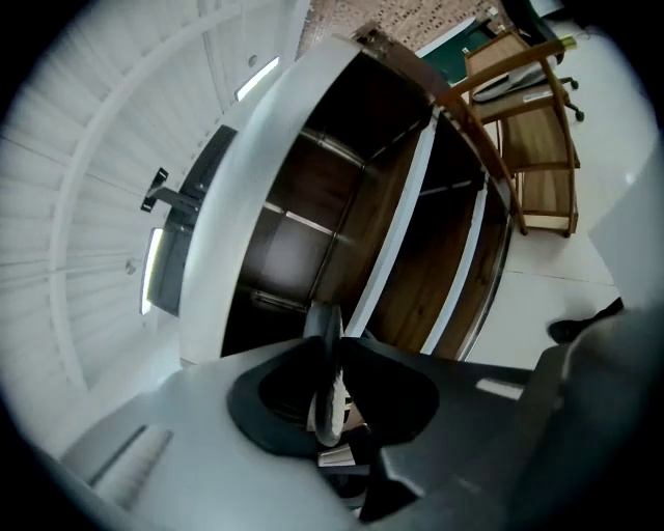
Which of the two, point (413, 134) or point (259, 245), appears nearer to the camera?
point (413, 134)

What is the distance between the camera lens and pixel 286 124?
0.183m

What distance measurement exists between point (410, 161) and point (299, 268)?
1.787 feet

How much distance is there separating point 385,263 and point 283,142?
11.01 inches

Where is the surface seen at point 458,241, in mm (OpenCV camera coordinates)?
(422, -75, 437)

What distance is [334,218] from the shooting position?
2.139 ft

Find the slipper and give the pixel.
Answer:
(328, 416)

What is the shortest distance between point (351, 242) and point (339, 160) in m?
0.382

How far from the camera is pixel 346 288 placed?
427 mm

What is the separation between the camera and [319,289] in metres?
0.656

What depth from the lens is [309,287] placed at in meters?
0.688

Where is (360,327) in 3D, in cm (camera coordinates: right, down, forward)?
(6.3, 13.7, 32.0)

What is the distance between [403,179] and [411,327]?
47.7 cm

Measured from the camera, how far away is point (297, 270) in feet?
2.160

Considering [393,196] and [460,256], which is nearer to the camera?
[393,196]

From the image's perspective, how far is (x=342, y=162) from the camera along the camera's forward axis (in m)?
0.602

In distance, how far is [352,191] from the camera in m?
0.642

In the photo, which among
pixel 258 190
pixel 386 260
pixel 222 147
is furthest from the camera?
pixel 222 147
